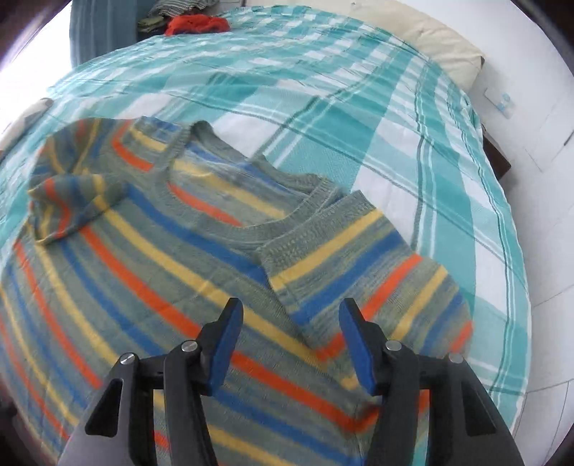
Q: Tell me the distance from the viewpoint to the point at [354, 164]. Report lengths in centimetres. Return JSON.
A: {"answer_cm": 21.2}
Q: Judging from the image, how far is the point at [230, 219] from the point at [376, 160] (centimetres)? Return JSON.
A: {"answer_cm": 17.4}
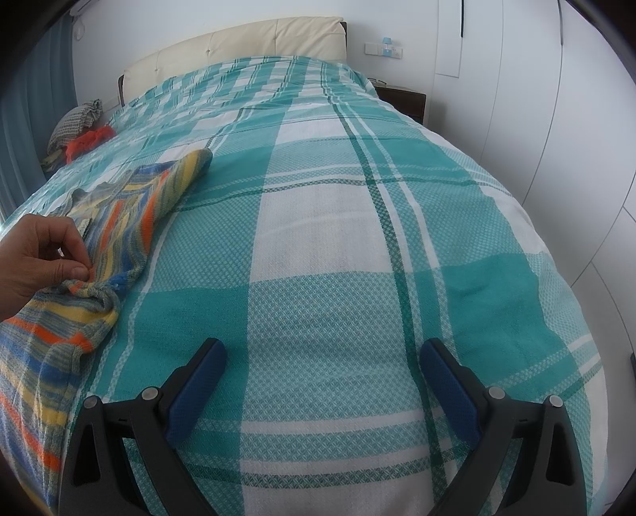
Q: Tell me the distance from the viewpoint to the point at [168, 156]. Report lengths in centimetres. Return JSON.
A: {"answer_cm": 25.3}
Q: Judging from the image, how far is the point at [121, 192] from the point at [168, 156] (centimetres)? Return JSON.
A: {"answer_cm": 8.7}
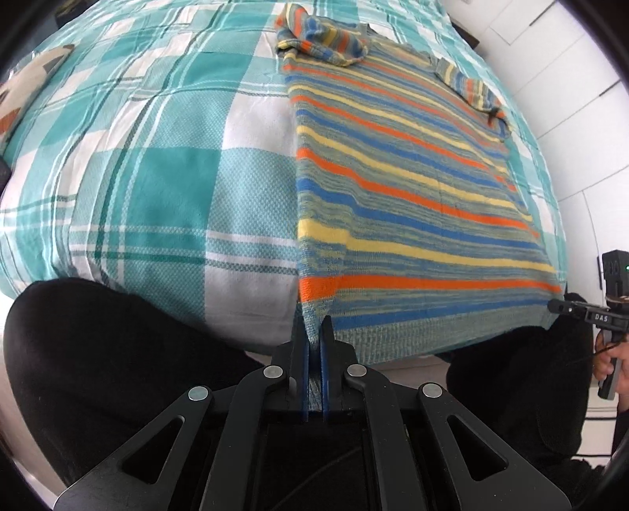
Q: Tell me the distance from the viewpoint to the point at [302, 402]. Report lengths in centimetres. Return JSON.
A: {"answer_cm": 7.0}
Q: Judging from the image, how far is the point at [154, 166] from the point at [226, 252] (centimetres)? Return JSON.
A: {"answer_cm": 9.7}
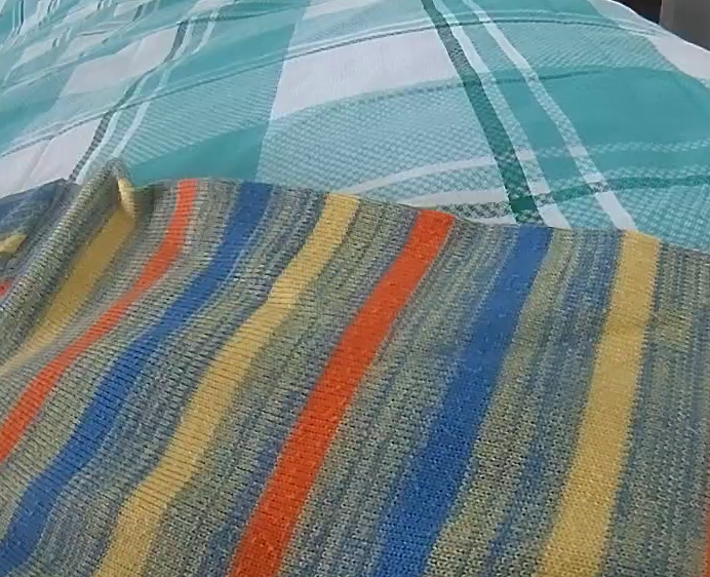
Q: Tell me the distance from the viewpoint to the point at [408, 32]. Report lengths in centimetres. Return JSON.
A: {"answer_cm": 31.2}
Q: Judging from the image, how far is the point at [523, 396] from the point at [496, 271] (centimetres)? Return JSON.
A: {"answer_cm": 3.9}
